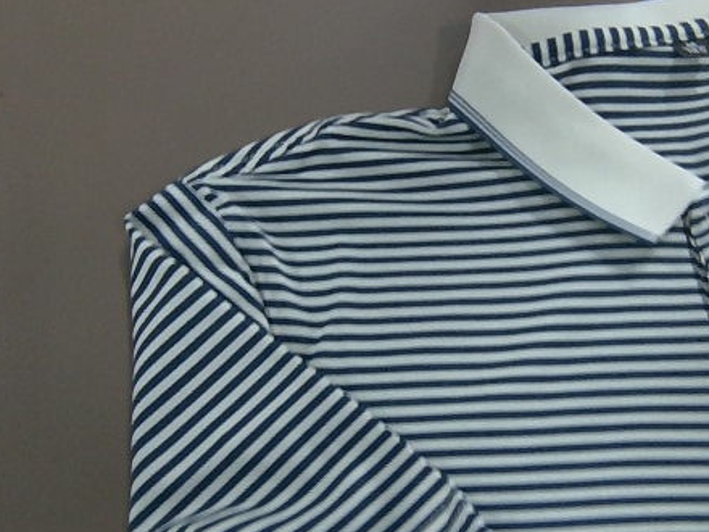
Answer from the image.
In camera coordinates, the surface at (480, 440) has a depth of 10.0 inches.
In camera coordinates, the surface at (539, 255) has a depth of 11.2 inches.
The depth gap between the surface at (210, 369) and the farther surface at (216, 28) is 2.6 inches.
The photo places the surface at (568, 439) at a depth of 10.0 inches.
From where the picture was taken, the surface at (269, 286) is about 11.1 inches away.
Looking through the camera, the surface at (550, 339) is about 10.6 inches away.
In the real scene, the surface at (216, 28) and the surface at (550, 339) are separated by 7.7 inches, point to point.
